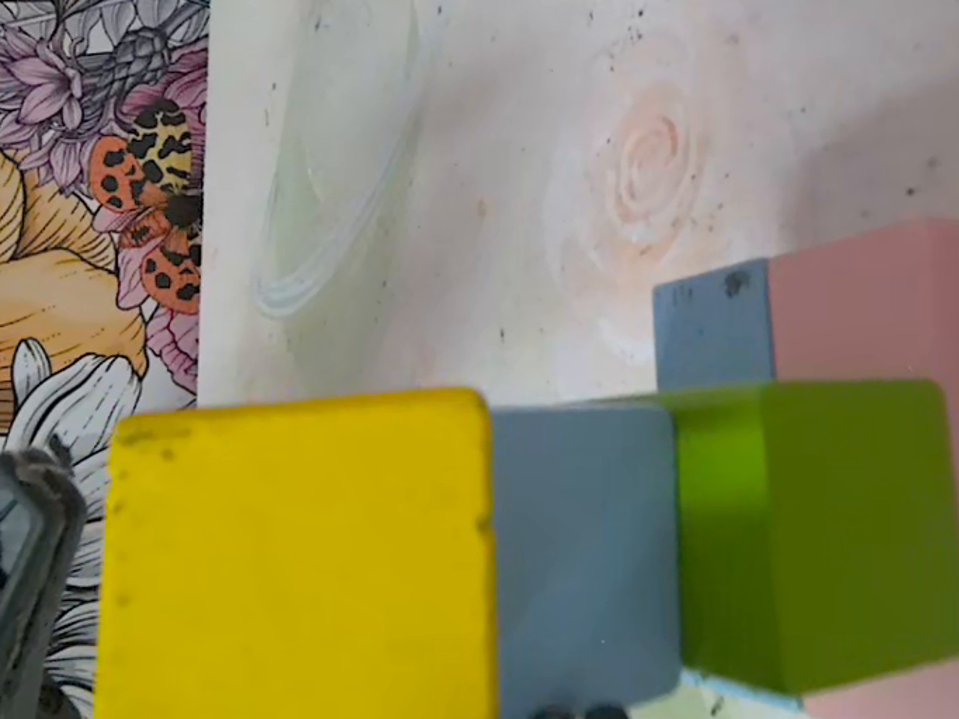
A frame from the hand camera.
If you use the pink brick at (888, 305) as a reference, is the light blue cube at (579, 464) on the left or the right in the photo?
left
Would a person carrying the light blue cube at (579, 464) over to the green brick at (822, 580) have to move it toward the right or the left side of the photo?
right
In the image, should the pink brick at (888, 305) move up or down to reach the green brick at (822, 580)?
down
